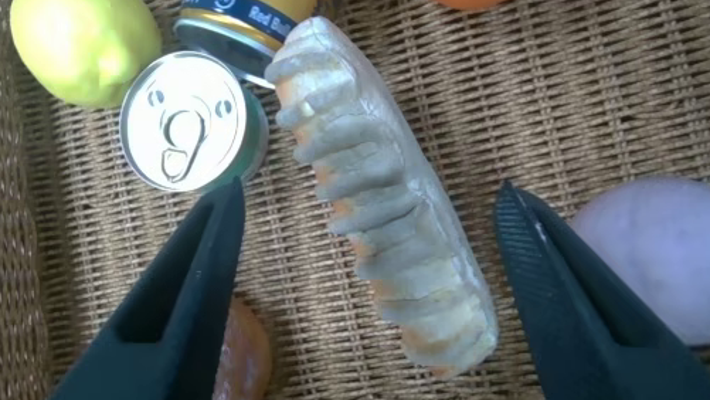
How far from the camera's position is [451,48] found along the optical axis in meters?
0.232

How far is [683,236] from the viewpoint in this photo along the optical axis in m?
0.160

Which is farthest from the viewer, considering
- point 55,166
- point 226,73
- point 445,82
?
point 55,166

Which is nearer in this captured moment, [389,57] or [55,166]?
[389,57]

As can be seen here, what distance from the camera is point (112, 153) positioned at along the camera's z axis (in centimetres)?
26.2

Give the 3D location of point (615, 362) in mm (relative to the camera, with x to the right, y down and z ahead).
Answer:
(43, 27, 76)

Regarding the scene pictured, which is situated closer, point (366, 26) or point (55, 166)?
point (366, 26)

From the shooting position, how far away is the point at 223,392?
7.19 inches

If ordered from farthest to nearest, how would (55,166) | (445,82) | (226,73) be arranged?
(55,166) → (445,82) → (226,73)

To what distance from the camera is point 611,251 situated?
16.9cm

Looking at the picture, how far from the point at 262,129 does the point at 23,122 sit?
0.522 feet

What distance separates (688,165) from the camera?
0.694ft

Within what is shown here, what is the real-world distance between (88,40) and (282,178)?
0.108 m

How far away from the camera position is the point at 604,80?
22.0 cm

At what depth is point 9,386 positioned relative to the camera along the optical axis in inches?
8.70

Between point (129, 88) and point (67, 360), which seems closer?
point (129, 88)

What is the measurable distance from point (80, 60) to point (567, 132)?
22.7 centimetres

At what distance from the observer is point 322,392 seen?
22.5 centimetres

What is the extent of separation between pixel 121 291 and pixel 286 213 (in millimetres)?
106

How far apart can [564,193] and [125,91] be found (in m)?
0.214

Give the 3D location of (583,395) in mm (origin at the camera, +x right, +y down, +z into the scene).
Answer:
(41, 35, 83)

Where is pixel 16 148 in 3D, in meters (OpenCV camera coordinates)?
(-0.197, -0.030, 0.259)

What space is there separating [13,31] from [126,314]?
0.208m
